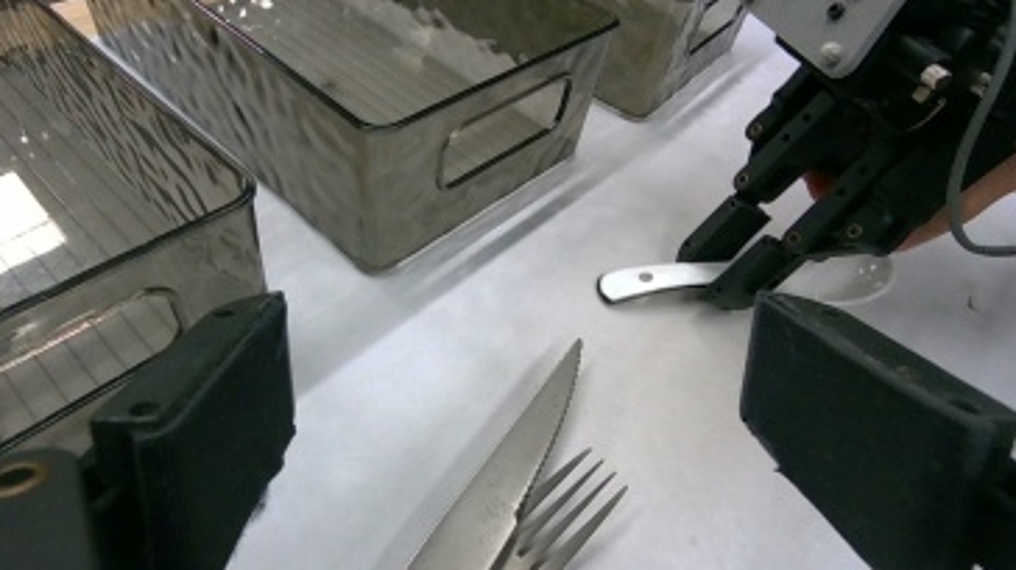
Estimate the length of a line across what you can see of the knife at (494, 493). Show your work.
Physical span ≈ 1.8 cm
Opposite edges: (474, 478), (521, 513)
Apparent span = √((521 − 474)² + (513 − 478)²) = 59 px
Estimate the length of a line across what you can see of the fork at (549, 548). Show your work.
Physical span ≈ 1.8 cm
Opposite edges: (521, 524), (565, 562)
Apparent span = √((565 − 521)² + (562 − 524)²) = 58 px
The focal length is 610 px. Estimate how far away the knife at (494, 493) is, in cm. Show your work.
Distance from the camera = focal length × physical span ÷ apparent span = 610 × 1.8 ÷ 59 = 18.6 cm
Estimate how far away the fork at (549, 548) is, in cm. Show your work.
Distance from the camera = focal length × physical span ÷ apparent span = 610 × 1.8 ÷ 58 = 18.9 cm
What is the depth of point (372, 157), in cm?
21.4
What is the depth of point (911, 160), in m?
0.20
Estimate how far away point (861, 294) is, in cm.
26.9
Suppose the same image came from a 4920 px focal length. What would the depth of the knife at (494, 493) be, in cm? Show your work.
Distance from the camera = focal length × physical span ÷ apparent span = 4920 × 1.8 ÷ 59 = 150.1 cm
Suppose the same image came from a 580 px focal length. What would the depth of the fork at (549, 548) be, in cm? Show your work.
Distance from the camera = focal length × physical span ÷ apparent span = 580 × 1.8 ÷ 58 = 18.0 cm
